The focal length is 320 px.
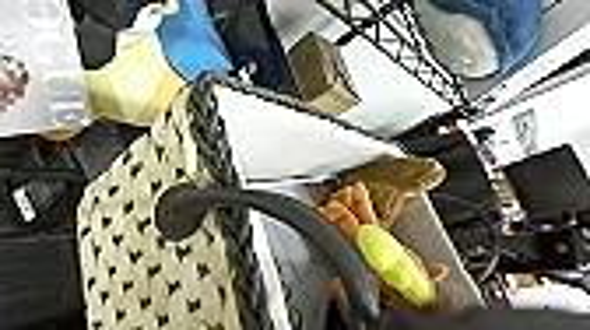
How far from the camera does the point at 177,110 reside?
17.0 cm

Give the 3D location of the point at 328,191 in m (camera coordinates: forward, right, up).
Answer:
(0.367, 0.044, -0.021)

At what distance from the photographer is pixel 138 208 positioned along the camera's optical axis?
7.23 inches

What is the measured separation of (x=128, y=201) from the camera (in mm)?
190

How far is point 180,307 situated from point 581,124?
3435mm

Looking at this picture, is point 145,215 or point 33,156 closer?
point 145,215

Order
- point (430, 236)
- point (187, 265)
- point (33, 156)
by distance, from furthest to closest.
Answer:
point (33, 156) → point (430, 236) → point (187, 265)

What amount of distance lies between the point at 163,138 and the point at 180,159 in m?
0.022

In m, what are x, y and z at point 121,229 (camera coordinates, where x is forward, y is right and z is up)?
(0.191, -0.103, -0.034)

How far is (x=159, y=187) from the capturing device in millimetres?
175

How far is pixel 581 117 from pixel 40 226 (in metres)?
3.263

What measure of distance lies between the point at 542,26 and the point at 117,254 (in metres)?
0.578

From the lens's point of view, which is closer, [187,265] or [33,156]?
[187,265]

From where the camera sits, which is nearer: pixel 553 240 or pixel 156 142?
pixel 156 142

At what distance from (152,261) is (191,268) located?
3.2 cm

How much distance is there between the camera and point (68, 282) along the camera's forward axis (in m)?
0.911

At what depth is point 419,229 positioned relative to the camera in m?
0.419

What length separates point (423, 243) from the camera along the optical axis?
0.415 m

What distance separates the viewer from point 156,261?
0.563 ft

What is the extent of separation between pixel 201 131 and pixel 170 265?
2.83 inches

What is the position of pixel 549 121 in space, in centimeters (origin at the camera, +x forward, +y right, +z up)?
(220.8, 182.8, 37.2)

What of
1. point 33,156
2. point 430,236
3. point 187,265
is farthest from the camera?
point 33,156

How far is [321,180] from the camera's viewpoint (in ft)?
1.209
